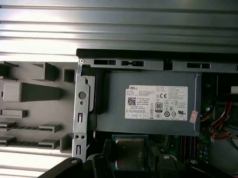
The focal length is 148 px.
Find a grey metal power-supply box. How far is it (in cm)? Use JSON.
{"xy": [156, 107], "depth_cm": 18.5}
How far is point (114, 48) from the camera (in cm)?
34.9
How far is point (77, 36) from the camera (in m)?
0.356
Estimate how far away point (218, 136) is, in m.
0.303
